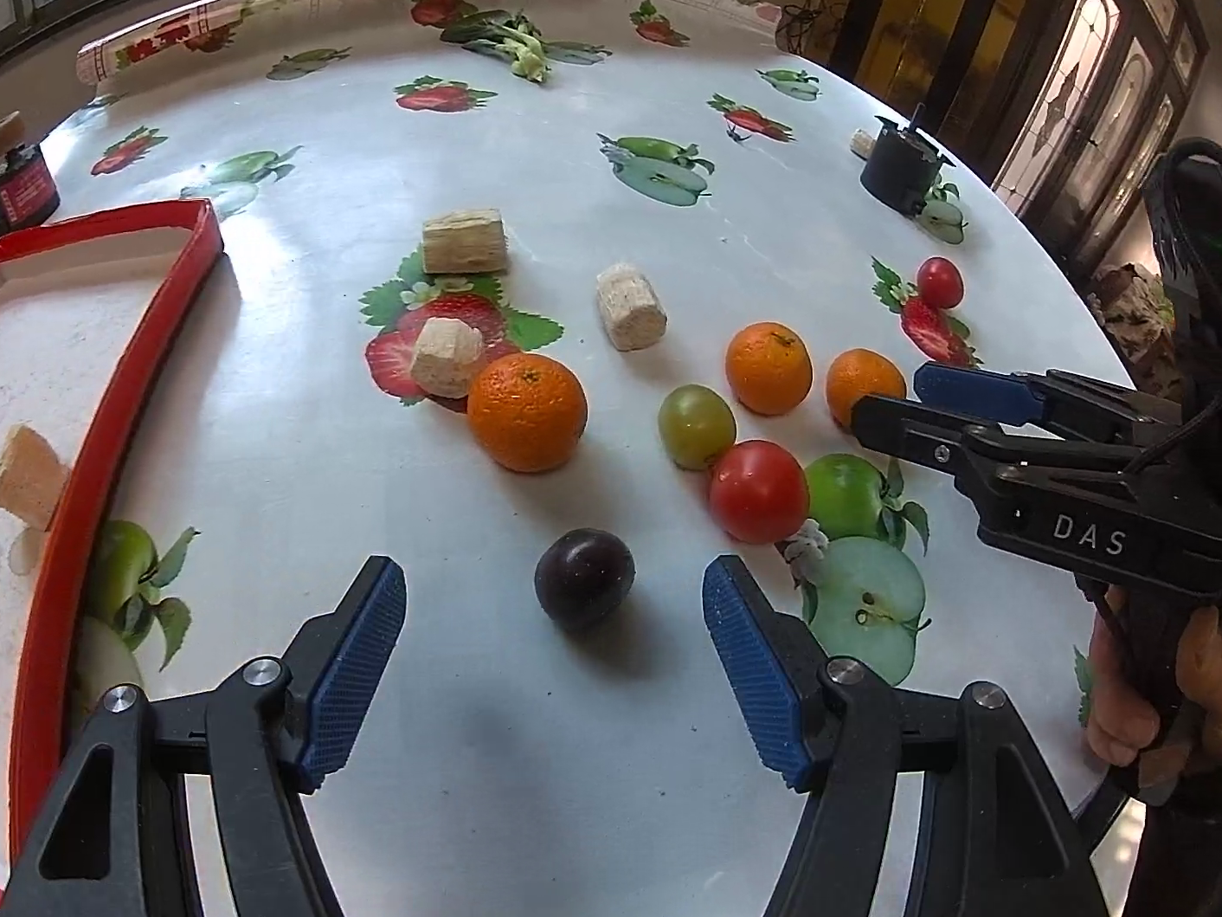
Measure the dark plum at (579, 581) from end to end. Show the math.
Physical span ≈ 2.7 cm
Opposite edges: (547, 614), (621, 540)
Span in pixels = sqrt((621 - 547)^2 + (614 - 540)^2) = 105 px
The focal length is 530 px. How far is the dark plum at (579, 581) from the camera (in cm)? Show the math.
Depth = focal length * physical span / span in pixels = 530 * 2.7 / 105 = 13.6 cm
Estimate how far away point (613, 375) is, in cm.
19.7
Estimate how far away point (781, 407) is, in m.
0.185
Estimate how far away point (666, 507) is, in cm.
16.8
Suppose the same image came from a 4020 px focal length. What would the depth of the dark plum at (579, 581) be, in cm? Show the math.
Depth = focal length * physical span / span in pixels = 4020 * 2.7 / 105 = 103.4 cm
